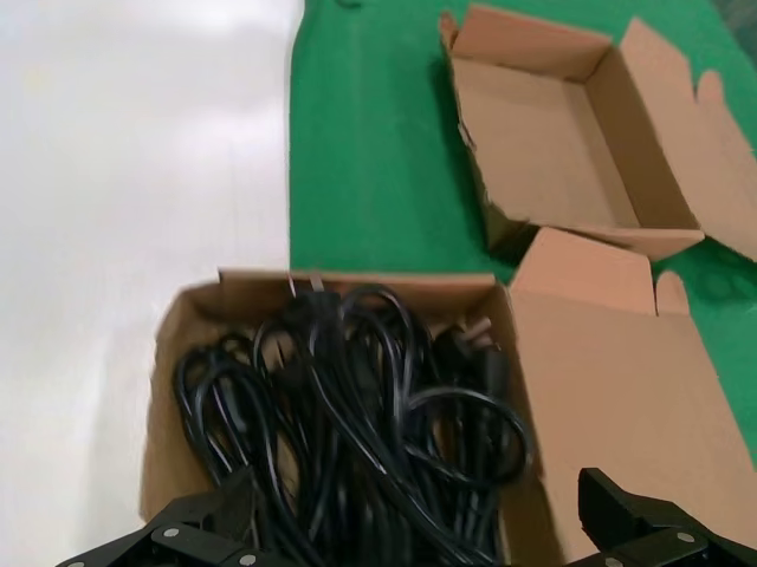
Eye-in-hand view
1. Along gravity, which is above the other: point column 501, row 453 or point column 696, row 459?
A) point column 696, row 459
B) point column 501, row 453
B
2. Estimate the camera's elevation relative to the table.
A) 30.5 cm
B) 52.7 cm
A
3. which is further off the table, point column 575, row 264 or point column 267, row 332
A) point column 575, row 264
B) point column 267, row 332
A
